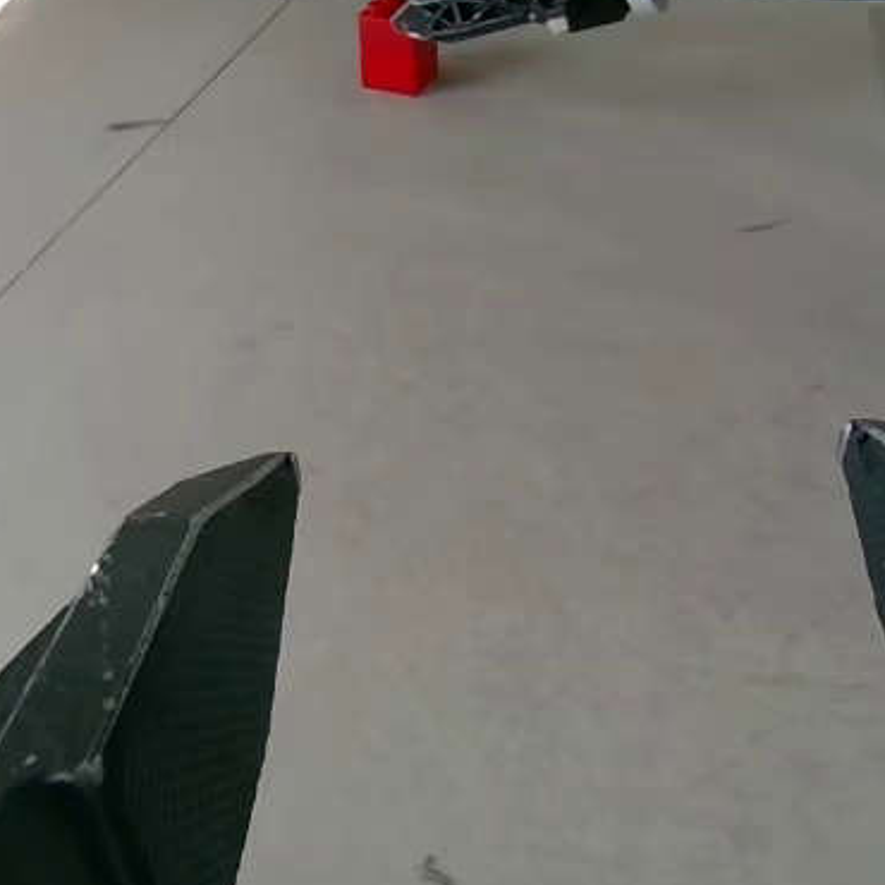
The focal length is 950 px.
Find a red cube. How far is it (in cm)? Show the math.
Location: (398, 63)
Edge pixels: (359, 43), (434, 43)
Size in the image = 434 − 359 = 75 px
Actual size ≈ 3.7 cm
Distance from the camera = focal length × actual size ÷ size in the image = 950 × 3.7 ÷ 75 = 46.9 cm
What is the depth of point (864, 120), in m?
0.449
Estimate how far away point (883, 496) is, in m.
0.094
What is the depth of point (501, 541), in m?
0.262
